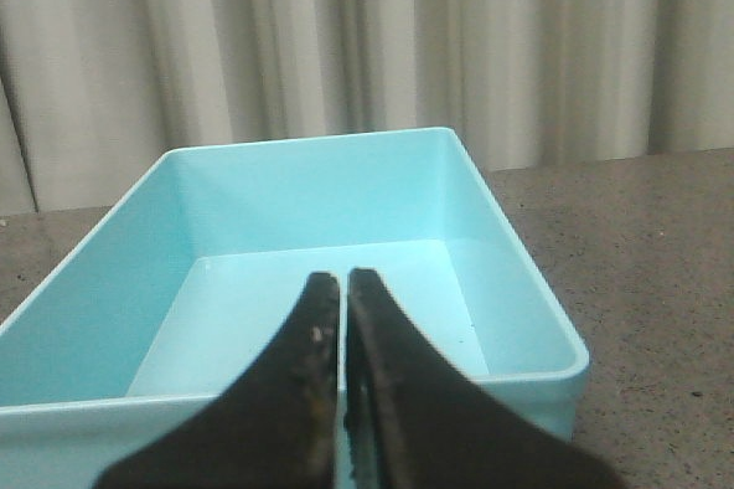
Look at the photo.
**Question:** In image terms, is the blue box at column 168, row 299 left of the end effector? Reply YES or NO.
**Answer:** YES

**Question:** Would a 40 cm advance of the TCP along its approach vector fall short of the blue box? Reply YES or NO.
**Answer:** NO

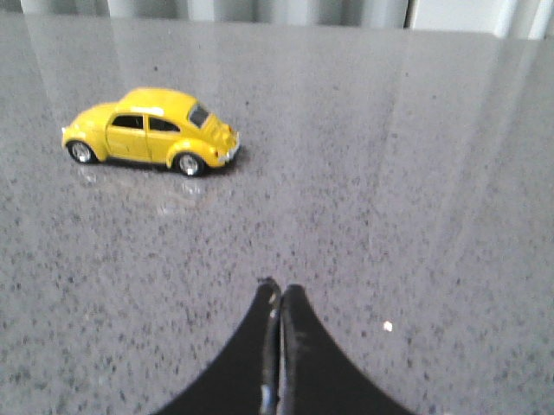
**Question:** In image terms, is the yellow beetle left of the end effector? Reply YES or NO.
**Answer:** YES

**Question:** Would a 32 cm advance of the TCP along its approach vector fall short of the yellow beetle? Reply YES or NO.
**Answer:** NO

